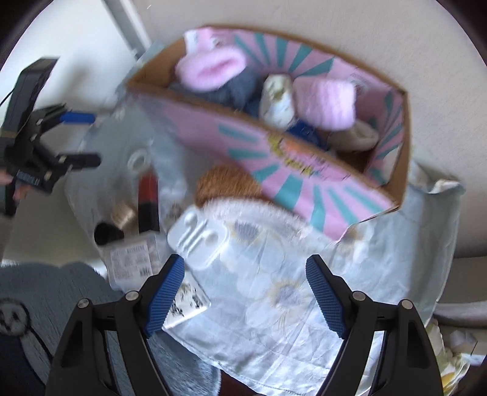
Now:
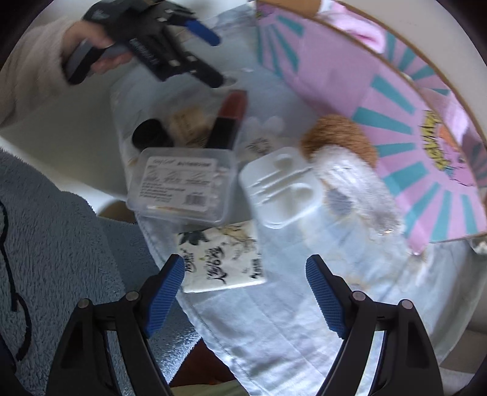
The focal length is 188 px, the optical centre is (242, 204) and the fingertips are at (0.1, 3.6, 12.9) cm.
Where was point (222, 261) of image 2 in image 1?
[177, 303]
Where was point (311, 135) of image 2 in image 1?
[196, 196]
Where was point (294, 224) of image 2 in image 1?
[217, 259]
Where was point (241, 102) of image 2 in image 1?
[151, 182]
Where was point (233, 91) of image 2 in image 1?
[143, 173]
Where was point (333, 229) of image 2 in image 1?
[247, 252]
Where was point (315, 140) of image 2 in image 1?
[199, 199]
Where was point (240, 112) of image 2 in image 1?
[153, 191]
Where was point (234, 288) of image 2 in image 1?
[194, 316]
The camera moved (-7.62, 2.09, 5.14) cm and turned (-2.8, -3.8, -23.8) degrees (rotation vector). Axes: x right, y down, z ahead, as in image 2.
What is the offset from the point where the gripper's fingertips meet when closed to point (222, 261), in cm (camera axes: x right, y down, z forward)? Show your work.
In image 1: (177, 303)
Lens distortion: too large to triangulate
Estimated depth ≈ 12.9 cm
Right of the camera ≈ -1.4 cm
Down from the camera ≈ 4.1 cm
From the fingertips = (right, down, depth) - fingertips = (-1.4, 4.1, 12.9) - (0.1, 3.6, 12.9) = (-1.5, 0.5, 0.0) cm
Between the fingers? yes
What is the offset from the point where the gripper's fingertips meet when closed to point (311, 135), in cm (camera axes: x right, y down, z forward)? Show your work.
In image 1: (196, 196)
Lens distortion: too large to triangulate
Estimated depth ≈ 13.8 cm
Right of the camera ≈ 5.6 cm
Down from the camera ≈ -5.6 cm
From the fingertips = (right, down, depth) - fingertips = (5.6, -5.6, 13.8) - (0.1, 3.6, 12.9) = (5.5, -9.2, 0.9) cm
Between the fingers? no
